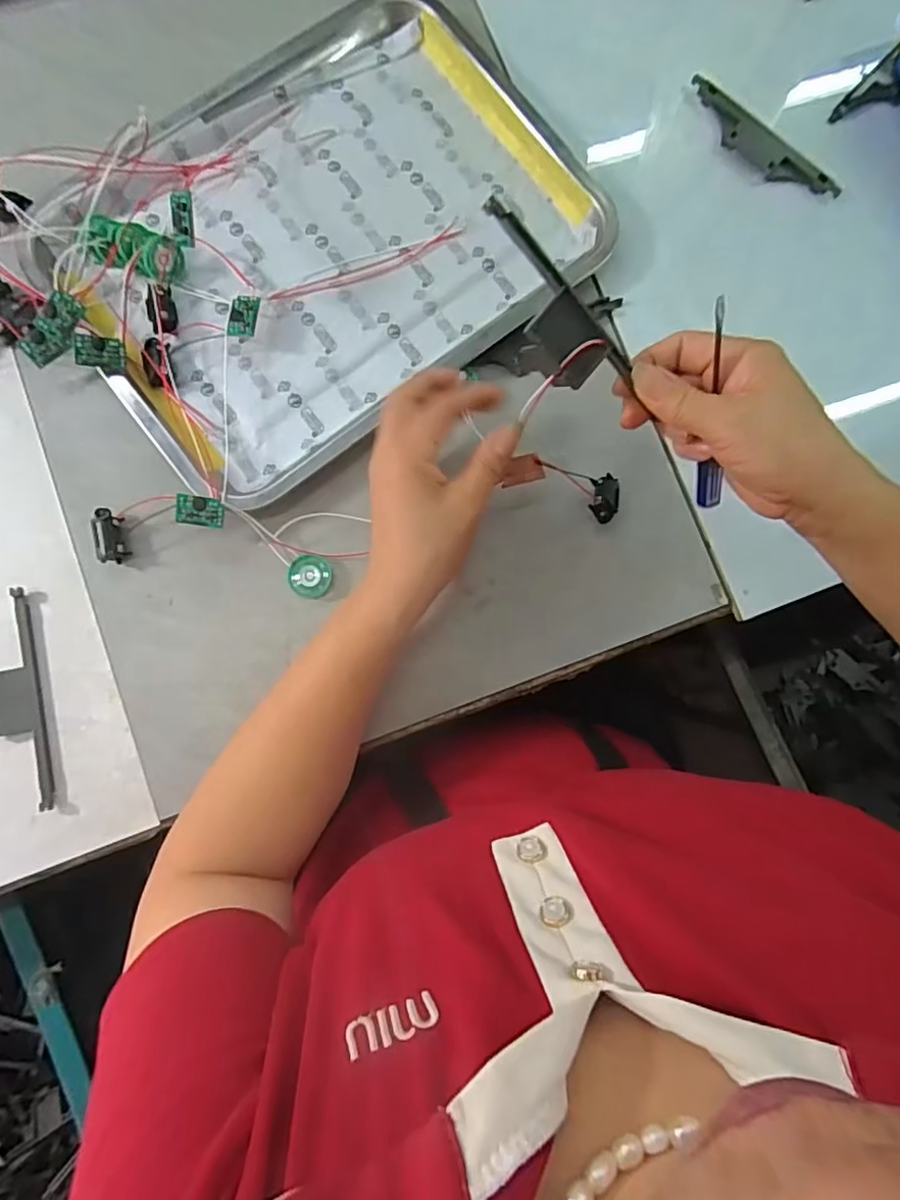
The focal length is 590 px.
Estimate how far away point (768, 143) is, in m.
0.439
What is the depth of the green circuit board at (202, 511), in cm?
37.1
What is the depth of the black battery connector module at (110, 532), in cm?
38.4
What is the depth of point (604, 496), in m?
0.387
